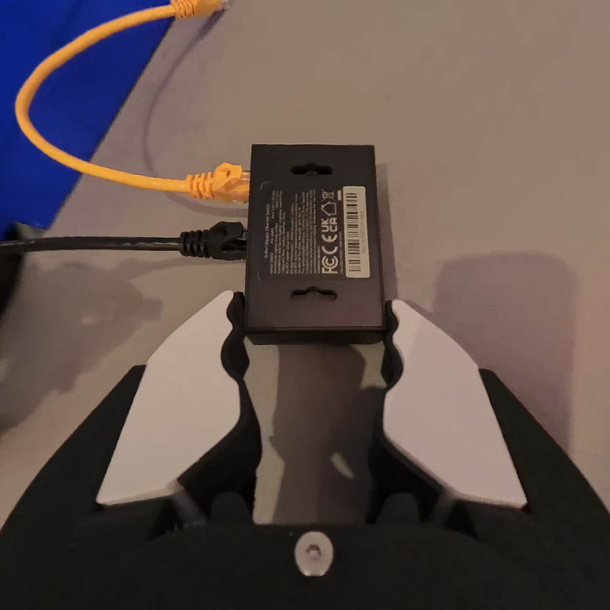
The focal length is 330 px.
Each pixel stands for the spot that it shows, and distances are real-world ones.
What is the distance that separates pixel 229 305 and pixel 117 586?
82mm

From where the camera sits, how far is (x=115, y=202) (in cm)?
26.6

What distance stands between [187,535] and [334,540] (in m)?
0.022

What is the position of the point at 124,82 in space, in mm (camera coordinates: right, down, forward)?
(-144, -175, 281)

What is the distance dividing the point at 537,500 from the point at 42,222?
0.376 m

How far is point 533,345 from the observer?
0.117 m

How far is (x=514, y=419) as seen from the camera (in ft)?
0.237

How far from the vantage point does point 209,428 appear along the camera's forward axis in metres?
0.071

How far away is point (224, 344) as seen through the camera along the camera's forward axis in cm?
9.7

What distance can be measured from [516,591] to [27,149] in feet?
1.174

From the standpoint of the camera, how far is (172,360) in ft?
0.300

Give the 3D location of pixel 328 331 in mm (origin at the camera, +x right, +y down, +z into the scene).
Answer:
(9, 11, 122)

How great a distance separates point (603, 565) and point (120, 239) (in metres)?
0.173

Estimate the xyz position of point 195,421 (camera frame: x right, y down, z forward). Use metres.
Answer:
(-0.024, 0.027, 0.072)

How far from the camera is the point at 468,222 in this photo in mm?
139

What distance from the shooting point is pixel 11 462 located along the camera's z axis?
257 mm

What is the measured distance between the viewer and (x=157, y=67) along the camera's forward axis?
27.9 centimetres
